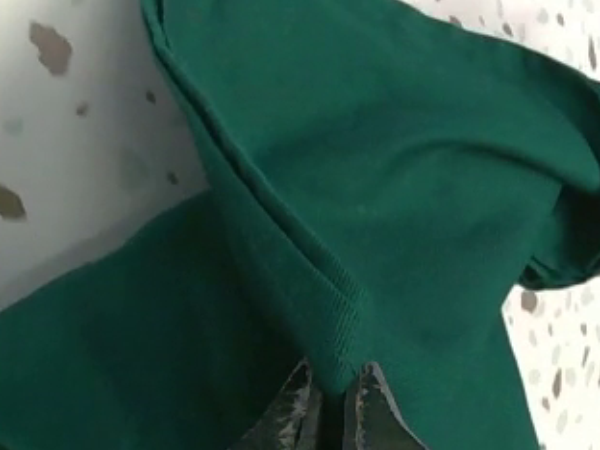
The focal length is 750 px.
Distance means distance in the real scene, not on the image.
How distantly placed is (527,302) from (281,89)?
0.858 ft

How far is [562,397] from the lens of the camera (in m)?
0.487

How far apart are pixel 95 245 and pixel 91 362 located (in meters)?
0.045

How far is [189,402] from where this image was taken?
22.7 centimetres

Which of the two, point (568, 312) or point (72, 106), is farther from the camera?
point (568, 312)

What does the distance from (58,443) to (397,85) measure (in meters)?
0.161

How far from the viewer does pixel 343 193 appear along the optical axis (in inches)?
9.31

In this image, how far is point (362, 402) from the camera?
0.379 ft

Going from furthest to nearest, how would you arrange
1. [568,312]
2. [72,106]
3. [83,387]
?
[568,312] > [72,106] > [83,387]

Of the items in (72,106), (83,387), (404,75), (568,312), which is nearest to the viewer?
(83,387)

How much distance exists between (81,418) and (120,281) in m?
0.044

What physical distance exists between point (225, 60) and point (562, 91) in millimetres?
126

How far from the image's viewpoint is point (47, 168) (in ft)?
0.792

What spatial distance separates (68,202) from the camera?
0.246m

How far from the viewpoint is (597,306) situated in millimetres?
529

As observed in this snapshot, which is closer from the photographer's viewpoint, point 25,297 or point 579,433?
point 25,297

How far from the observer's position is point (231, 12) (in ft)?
0.853

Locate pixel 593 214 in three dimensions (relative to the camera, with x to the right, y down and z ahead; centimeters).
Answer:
(11.3, -0.4, 27.8)

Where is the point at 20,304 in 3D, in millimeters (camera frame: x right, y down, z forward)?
(-80, 23, 225)

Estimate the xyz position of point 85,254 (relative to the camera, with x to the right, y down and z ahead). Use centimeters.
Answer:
(-6.8, 1.0, 25.0)

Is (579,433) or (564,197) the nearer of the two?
(564,197)

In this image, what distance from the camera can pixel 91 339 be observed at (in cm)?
22.6

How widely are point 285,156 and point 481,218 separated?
6.9cm
